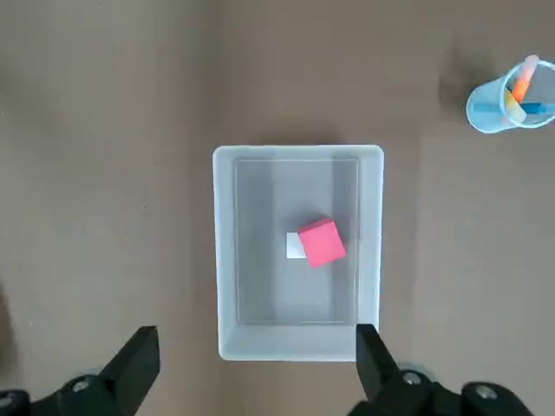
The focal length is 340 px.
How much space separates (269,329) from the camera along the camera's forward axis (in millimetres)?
587

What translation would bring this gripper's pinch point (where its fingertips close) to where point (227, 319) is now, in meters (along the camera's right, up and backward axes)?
(-0.074, -0.124, -0.387)

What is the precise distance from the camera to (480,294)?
583 mm

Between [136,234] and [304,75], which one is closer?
[304,75]

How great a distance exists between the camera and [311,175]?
1.875 ft

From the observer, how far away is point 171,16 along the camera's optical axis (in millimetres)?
551

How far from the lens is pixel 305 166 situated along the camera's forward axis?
1.870ft

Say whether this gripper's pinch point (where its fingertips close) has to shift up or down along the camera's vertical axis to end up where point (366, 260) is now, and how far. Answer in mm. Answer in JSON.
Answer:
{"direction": "down", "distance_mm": 28}

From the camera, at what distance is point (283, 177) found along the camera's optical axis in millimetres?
573

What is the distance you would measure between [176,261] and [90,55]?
0.379 m

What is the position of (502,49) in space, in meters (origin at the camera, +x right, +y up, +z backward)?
(0.363, 0.259, -0.539)

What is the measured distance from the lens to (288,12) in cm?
54.4

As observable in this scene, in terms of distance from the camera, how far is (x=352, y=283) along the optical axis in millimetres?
589

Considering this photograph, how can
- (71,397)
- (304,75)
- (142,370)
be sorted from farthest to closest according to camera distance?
(304,75)
(142,370)
(71,397)

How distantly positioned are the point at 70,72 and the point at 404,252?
2.130 feet

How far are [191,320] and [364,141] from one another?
439mm

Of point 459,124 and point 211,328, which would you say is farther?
point 211,328

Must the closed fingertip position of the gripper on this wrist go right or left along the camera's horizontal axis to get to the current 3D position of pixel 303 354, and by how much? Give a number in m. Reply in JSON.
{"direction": "right", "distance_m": 0.046}

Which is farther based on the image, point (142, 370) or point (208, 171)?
point (208, 171)

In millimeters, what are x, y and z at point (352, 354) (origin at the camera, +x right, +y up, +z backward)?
(112, -220, -508)

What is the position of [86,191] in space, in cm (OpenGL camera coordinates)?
(-33.8, 3.1, -58.7)

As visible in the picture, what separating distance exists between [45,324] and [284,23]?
68.4 cm

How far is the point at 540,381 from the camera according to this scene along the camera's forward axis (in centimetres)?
59.6

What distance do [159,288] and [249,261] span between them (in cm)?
17.1

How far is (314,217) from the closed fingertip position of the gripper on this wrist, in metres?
0.431

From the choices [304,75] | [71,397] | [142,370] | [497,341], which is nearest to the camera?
[71,397]

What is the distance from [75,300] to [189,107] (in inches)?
16.07
